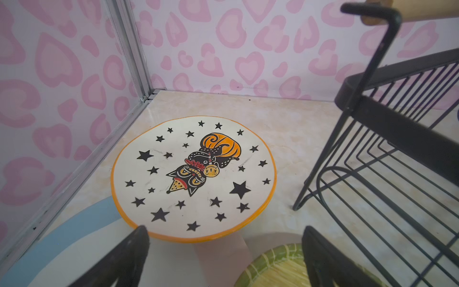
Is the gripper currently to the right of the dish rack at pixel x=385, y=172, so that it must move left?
No

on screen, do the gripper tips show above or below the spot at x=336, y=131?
Below

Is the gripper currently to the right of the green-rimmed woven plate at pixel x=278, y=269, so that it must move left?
No

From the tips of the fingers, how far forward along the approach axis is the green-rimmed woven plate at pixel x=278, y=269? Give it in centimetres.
2.4

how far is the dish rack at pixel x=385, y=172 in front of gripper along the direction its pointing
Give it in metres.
0.142

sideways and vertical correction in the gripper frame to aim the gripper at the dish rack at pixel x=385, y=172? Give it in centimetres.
25.8 to the right, 6.4 down

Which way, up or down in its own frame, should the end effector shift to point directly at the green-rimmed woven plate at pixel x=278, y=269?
down

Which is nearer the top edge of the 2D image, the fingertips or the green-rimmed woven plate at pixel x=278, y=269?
The fingertips

